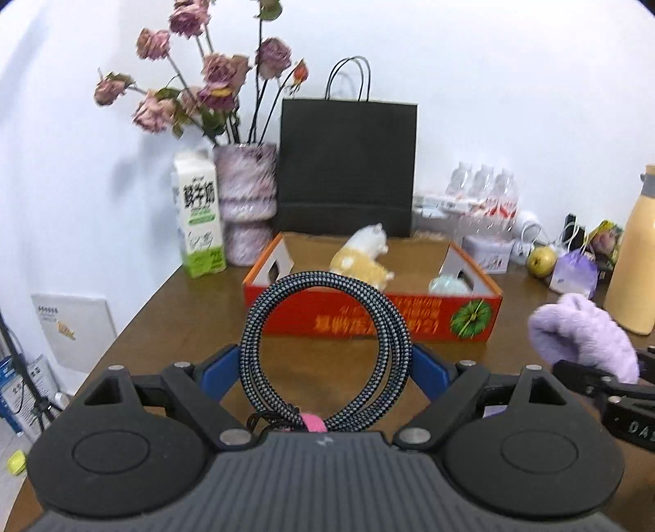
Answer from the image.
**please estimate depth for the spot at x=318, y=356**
Around 35.0 cm

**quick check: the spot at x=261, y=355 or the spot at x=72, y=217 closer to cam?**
The spot at x=261, y=355

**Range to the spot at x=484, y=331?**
Around 36.2 cm

